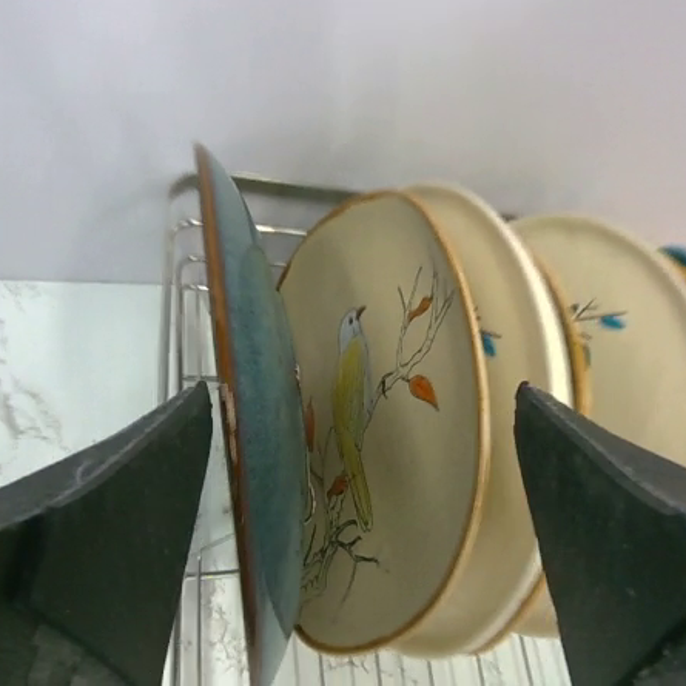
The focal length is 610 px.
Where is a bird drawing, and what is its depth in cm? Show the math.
Position in the image: (353, 381)
Opposite edges: (352, 309), (352, 498)
Span in the image = 498 - 309 = 189 px
Real span ≈ 8.8 cm
Distance from the camera = focal length · real span / span in the image = 610 · 8.8 / 189 = 28.4 cm
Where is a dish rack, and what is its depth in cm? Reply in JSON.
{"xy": [207, 654], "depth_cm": 30.7}
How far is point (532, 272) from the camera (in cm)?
21.3
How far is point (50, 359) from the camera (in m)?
0.351
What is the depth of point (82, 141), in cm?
28.2
